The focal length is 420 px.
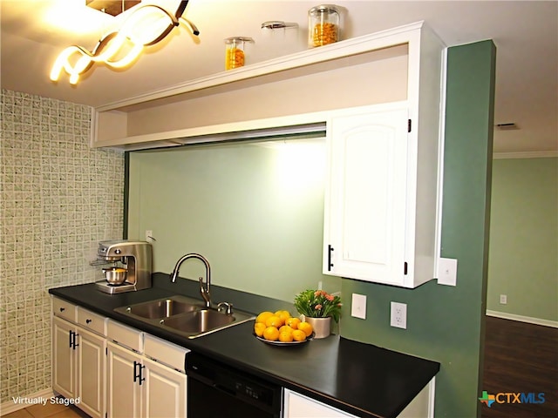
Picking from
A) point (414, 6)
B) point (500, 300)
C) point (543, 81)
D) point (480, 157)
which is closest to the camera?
point (414, 6)

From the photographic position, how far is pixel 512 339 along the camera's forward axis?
518cm

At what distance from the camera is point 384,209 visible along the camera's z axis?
178 centimetres

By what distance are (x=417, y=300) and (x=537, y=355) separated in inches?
143

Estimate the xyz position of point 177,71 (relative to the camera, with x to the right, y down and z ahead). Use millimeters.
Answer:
(-579, -783, 2373)

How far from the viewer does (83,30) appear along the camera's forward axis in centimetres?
184

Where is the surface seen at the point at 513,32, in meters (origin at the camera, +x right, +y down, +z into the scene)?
(0.98, -0.74, 1.73)

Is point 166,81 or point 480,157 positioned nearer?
point 480,157

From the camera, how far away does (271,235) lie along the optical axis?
9.45 feet

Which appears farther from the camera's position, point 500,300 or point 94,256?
point 500,300

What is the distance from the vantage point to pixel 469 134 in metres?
1.89

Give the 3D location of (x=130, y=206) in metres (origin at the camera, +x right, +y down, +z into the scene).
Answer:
(-1.30, -0.02, 3.65)

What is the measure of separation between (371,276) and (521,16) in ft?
3.87

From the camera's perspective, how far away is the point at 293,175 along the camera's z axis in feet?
9.03

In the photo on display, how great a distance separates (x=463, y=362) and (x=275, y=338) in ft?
3.00

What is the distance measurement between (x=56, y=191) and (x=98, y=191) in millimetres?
350

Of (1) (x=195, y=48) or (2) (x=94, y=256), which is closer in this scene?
(1) (x=195, y=48)

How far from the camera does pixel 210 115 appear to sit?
9.32 ft

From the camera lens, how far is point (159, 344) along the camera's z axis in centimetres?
239

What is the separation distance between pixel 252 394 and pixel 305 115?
134 cm

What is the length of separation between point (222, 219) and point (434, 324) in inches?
66.6

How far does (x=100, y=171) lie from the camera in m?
3.51

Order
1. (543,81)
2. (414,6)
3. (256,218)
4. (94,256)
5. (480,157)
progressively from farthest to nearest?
1. (94,256)
2. (256,218)
3. (543,81)
4. (480,157)
5. (414,6)
